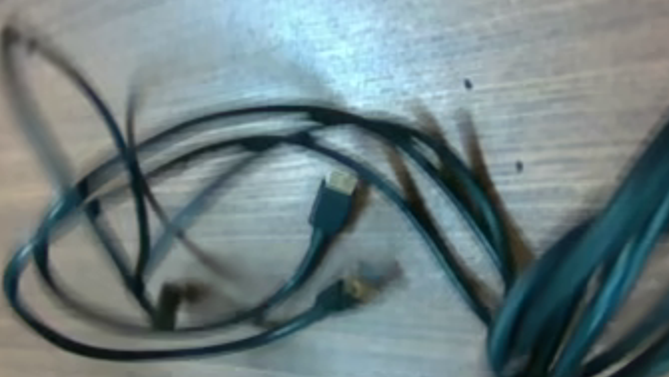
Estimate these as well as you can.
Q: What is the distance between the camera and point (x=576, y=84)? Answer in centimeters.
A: 22.0
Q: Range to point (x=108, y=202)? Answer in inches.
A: 14.3
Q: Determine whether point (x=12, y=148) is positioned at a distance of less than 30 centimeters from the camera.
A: No.
